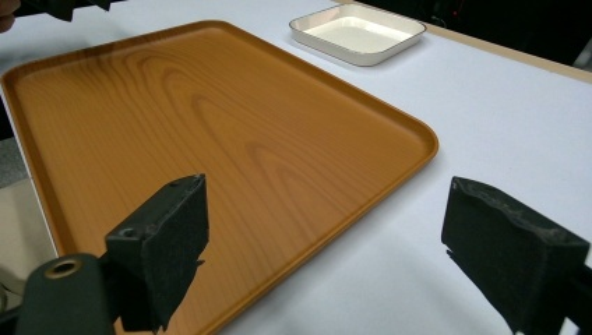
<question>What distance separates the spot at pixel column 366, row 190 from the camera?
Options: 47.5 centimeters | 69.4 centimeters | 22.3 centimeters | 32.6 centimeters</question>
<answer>22.3 centimeters</answer>
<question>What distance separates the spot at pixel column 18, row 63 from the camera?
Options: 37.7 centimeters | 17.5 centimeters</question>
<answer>37.7 centimeters</answer>
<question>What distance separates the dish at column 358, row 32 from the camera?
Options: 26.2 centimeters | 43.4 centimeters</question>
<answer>43.4 centimeters</answer>
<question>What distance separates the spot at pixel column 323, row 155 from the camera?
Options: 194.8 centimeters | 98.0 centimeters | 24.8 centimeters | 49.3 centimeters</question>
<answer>24.8 centimeters</answer>
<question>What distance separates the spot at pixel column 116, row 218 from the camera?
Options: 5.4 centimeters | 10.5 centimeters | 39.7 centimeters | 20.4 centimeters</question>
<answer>20.4 centimeters</answer>
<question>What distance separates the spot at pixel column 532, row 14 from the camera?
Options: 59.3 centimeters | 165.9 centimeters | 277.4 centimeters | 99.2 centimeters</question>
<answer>99.2 centimeters</answer>
